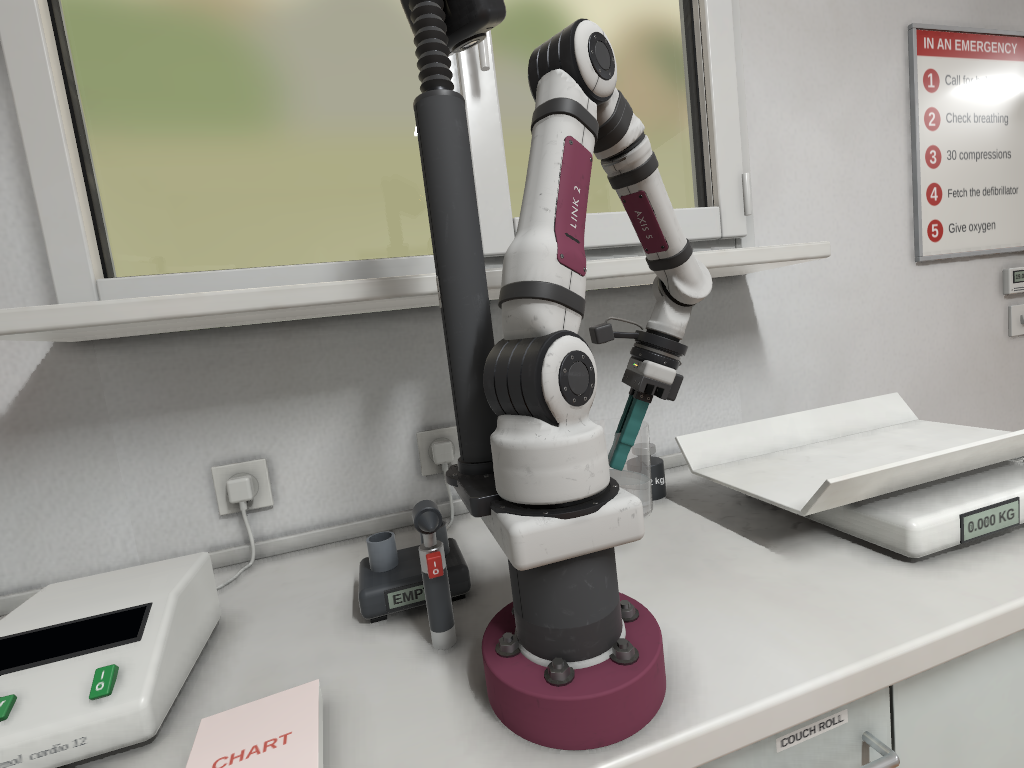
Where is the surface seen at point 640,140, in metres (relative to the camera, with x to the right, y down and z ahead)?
(0.136, -0.257, 0.513)

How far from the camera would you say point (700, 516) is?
79.7 cm

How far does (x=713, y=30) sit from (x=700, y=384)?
0.689 meters

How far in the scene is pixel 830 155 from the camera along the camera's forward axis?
1.138 meters

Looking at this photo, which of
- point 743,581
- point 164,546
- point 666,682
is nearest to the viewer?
point 666,682

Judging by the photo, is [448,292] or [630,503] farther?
[448,292]

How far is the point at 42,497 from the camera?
752 mm

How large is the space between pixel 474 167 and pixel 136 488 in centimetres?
76.0

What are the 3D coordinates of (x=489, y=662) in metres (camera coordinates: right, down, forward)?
(-0.020, 0.249, 0.435)

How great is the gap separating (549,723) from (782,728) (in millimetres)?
206

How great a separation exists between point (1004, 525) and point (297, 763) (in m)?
0.836

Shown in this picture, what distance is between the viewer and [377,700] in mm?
469

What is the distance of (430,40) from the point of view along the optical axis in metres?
0.473

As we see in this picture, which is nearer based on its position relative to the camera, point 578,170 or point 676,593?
point 578,170

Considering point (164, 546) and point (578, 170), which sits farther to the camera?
point (164, 546)

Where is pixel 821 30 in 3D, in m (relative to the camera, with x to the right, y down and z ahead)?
(0.704, -0.804, 1.106)

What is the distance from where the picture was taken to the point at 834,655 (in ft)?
1.495

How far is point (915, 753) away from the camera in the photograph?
49.8 centimetres

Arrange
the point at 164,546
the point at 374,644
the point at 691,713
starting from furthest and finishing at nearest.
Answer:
1. the point at 164,546
2. the point at 374,644
3. the point at 691,713

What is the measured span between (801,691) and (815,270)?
101.5cm

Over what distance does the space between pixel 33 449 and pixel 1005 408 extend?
221.6 cm

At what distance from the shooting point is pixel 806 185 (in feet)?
3.687

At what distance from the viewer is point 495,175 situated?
820mm
